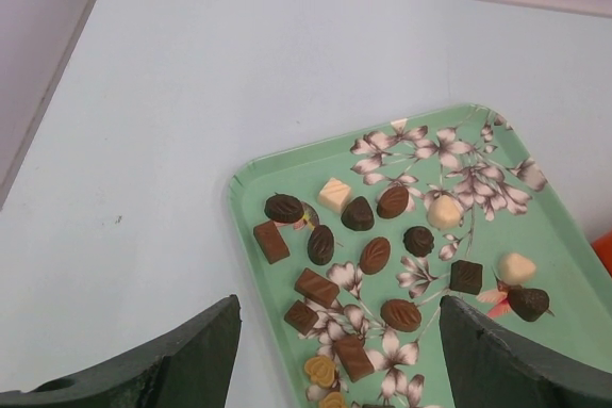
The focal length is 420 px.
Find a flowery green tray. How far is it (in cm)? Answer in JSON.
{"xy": [462, 152], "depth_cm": 44.1}
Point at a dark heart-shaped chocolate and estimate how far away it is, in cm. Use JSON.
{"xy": [358, 215], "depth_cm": 38.2}
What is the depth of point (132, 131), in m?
0.416
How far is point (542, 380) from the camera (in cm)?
7.4
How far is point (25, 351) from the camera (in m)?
0.326
